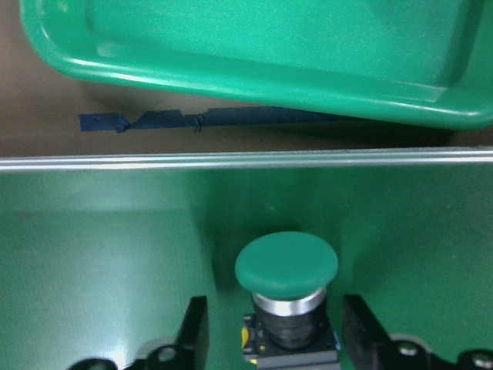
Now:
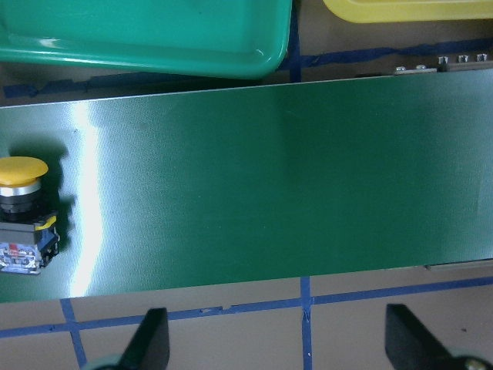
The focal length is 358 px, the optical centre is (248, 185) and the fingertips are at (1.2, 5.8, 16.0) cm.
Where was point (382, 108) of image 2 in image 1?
out of view
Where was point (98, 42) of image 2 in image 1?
[228, 58]
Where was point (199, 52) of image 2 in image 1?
[380, 84]
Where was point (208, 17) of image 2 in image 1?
[399, 30]
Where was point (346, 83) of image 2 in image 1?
out of view
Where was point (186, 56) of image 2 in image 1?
[365, 89]
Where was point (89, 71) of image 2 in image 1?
[208, 101]
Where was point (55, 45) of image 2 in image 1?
[165, 62]
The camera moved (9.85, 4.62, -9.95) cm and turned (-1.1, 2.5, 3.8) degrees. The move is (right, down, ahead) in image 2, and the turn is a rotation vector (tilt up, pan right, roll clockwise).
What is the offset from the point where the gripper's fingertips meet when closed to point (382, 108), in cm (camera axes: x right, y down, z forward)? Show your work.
Match in image 1: out of view, so can't triangulate
Depth by eye ≈ 25.2 cm
Right of the camera = (x - centre x) · depth / focal length = (382 - 248) · 25.2 / 358 = 9.4 cm
Down from the camera = (y - centre y) · depth / focal length = (108 - 185) · 25.2 / 358 = -5.4 cm
From the fingertips = (right, down, depth) - fingertips = (9.4, -5.4, 25.2) - (1.2, 5.8, 16.0) = (8.2, -11.2, 9.2) cm
Between the fingers? no
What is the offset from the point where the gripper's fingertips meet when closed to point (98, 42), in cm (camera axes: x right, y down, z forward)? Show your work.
Match in image 1: (228, 58)
Lens distortion: small
Without the rotation = (228, 58) rotated by (1.1, -2.5, -3.8) degrees = (203, 52)
Shift in x = 203 - 98 = 105 px
Pixels from centre = 203 - 248 = -45 px
Depth = (focal length · move right - pixels from centre · move ahead) / shift = (358 · 9.85 - (-45) · (-9.95)) / 105 = (3526.3 - 447.75) / 105 = 3078.55 / 105 = 29.3 cm
Right of the camera = (x - centre x) · depth / focal length = (98 - 248) · 29.3 / 358 = -12.3 cm
Down from the camera = (y - centre y) · depth / focal length = (42 - 185) · 29.3 / 358 = -11.7 cm
From the fingertips = (right, down, depth) - fingertips = (-12.3, -11.7, 29.3) - (1.2, 5.8, 16.0) = (-13.5, -17.5, 13.3) cm
Between the fingers? no
